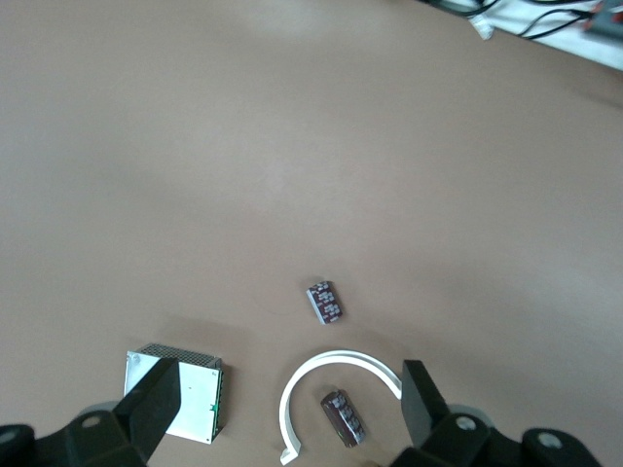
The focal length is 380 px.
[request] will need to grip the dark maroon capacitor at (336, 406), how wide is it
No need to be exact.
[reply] About 3 cm
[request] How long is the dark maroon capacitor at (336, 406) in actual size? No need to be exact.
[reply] About 7 cm
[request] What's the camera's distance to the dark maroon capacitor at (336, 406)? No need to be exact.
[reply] About 45 cm
